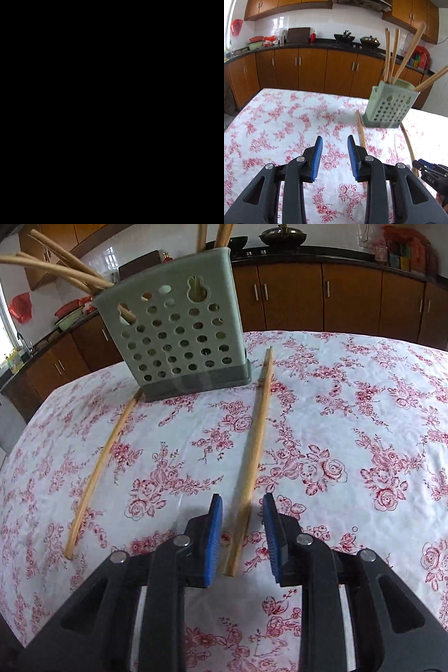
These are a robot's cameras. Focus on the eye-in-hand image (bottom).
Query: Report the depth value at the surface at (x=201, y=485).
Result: 148 millimetres
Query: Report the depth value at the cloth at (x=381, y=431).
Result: 140 millimetres
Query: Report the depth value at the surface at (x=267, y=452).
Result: 153 millimetres
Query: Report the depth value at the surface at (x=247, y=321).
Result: 1139 millimetres
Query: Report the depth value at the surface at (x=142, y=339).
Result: 174 millimetres
